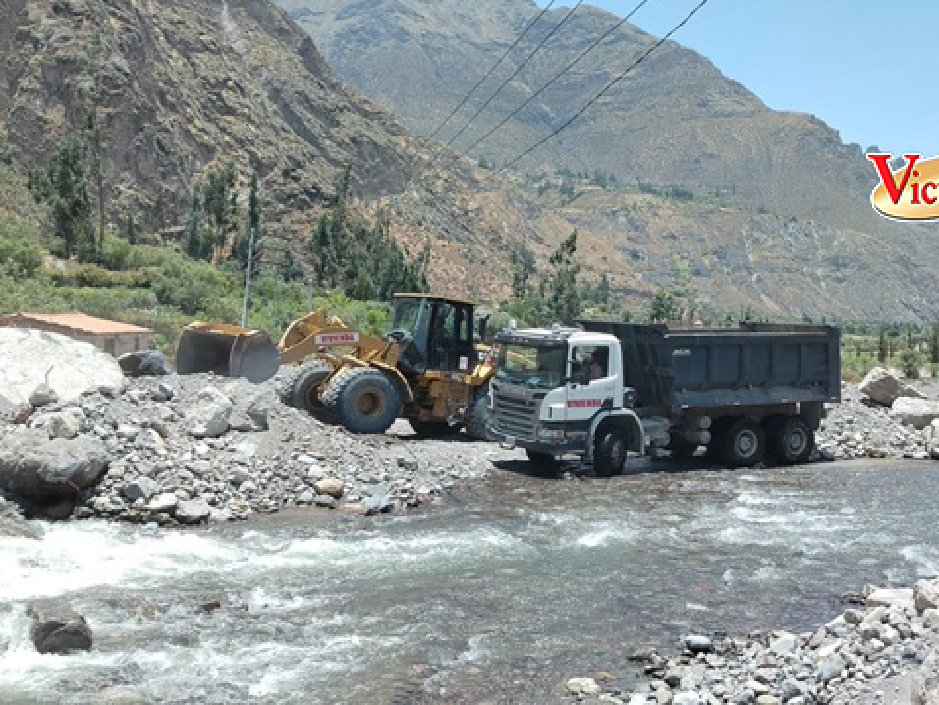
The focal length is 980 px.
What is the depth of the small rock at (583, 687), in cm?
778.1
